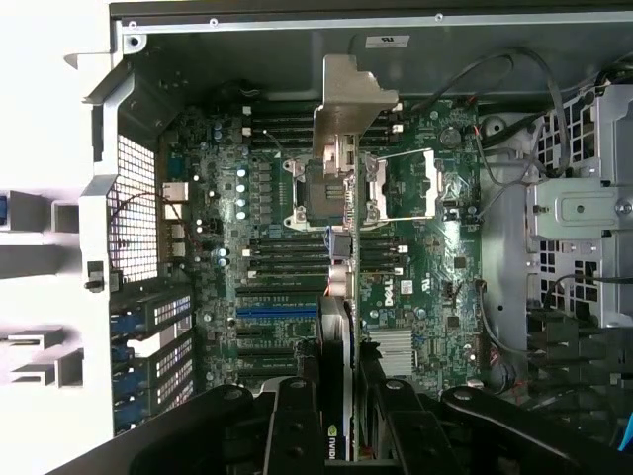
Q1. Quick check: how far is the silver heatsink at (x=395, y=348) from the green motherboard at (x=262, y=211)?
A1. Around 188 millimeters.

